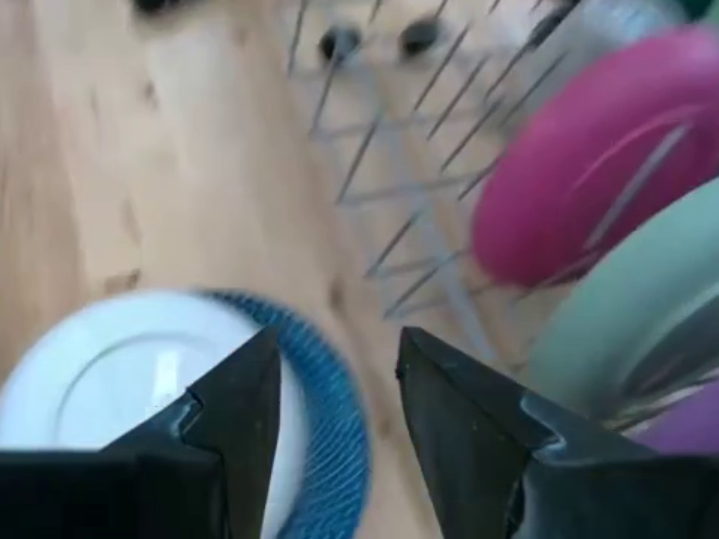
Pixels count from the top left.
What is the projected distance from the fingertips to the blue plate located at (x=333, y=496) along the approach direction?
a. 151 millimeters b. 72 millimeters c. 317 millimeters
a
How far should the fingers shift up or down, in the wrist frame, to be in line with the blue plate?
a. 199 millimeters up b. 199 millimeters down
b
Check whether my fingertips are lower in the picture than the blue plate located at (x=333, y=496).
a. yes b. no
b
